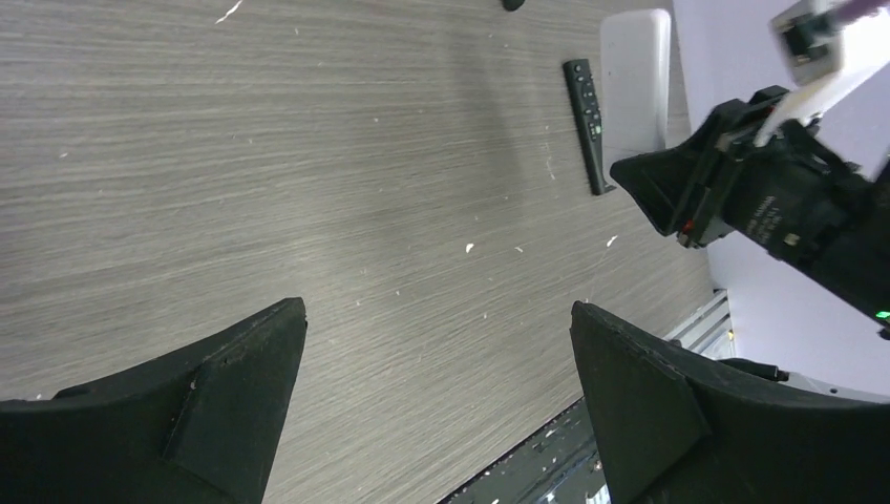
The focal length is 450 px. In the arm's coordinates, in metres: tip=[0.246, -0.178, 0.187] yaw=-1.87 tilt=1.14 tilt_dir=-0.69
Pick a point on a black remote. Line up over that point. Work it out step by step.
Black remote: pixel (576, 68)
Going straight down, the gripper lands at: (263, 309)
Error right in the image ≈ 0.310 m
Error up in the image ≈ 0.261 m
Image right, in the arm's axes = (cos(yaw), sin(yaw)) = (cos(-1.87), sin(-1.87)) = (-0.295, -0.956)
Image up, in the arm's axes = (-sin(yaw), cos(yaw)) = (0.956, -0.295)
Move = error right · image right + error up · image up = 0.310 · (-0.295, -0.956) + 0.261 · (0.956, -0.295) = (0.158, -0.373) m
Target = tip + move = (0.246, -0.178) + (0.158, -0.373) = (0.404, -0.551) m
Distance to move = √(0.158² + (-0.373)²) = 0.405 m
Already lined up (within 0.02 m)? 0.405 ≥ 0.02, so no
